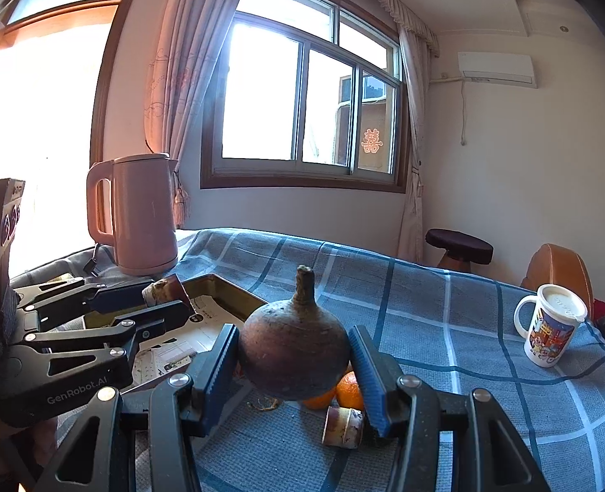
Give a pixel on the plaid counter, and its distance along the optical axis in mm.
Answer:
[482, 331], 312 mm

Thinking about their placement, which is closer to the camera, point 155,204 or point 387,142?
point 155,204

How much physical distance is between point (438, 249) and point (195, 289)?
238.0 cm

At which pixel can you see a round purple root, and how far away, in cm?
(295,352), 9.2 cm

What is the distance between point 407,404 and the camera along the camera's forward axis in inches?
2.54

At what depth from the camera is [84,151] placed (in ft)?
2.554

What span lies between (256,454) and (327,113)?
6.124 feet

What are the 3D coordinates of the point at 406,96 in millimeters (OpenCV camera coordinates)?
(971, -1401, 1968)

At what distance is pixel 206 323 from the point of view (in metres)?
0.308

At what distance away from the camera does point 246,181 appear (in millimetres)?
1307

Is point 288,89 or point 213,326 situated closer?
point 213,326

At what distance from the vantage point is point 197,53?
83.4 cm

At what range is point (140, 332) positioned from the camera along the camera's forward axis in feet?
0.386

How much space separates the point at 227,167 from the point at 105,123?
686 millimetres

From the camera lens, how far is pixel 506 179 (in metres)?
1.695

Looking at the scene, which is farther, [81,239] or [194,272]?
[81,239]

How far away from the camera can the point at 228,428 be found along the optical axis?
16.4 cm

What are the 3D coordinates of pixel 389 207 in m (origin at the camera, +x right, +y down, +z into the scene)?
(0.772, -0.344, 2.183)

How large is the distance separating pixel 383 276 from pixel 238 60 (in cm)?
140.1
